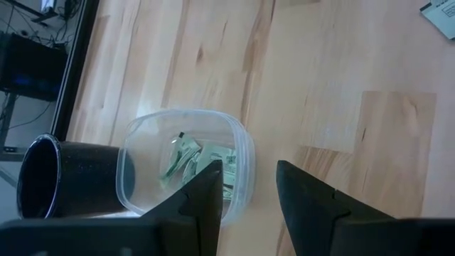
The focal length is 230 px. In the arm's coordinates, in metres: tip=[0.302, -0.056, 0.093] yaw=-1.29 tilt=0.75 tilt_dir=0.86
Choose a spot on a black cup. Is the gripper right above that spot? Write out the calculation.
Black cup: at (68, 169)
Spot straight below the gripper: (294, 179)
Offset right in the picture ≈ -0.205 m
Offset up in the picture ≈ 0.012 m
Picture right, in the arm's axes = (cos(yaw), sin(yaw)) = (cos(-1.29), sin(-1.29)) = (0.277, -0.961)
Picture up, in the arm's axes = (-sin(yaw), cos(yaw)) = (0.961, 0.277)
Move = offset right × picture right + offset up × picture up = -0.205 × (0.277, -0.961) + 0.012 × (0.961, 0.277) = (-0.045, 0.200) m
Goal = tip + move = (0.302, -0.056) + (-0.045, 0.200) = (0.257, 0.144) m
Length of the move = √((-0.045)² + 0.200²) = 0.205 m
Lined up (within 0.02 m)? 0.205 ≥ 0.02, so no
